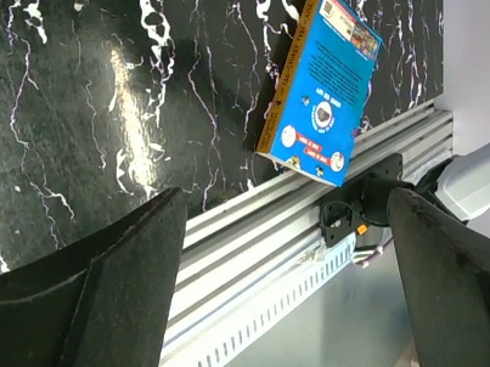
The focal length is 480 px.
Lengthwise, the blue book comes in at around 20 cm.
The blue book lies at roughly 53 cm from the camera.
